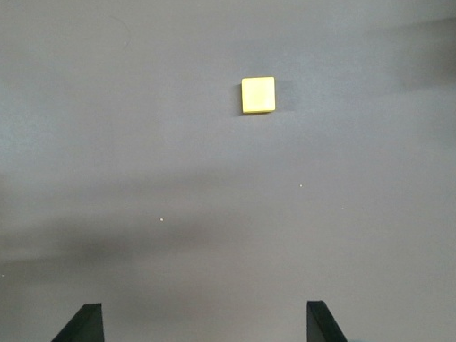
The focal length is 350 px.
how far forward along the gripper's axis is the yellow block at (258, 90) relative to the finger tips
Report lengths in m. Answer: Estimated 0.370m.
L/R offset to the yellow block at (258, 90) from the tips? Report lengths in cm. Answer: I'd say 5.9cm right.
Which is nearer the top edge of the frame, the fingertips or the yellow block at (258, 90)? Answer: The yellow block at (258, 90) is nearer the top of the frame than the fingertips.
